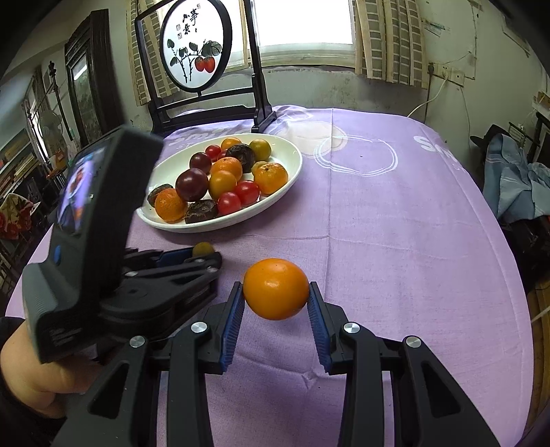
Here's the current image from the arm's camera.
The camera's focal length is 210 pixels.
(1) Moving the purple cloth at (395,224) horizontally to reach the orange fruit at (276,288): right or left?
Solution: left
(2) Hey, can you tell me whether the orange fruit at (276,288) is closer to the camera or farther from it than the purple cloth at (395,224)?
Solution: closer
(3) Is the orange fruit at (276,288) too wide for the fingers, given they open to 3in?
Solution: no
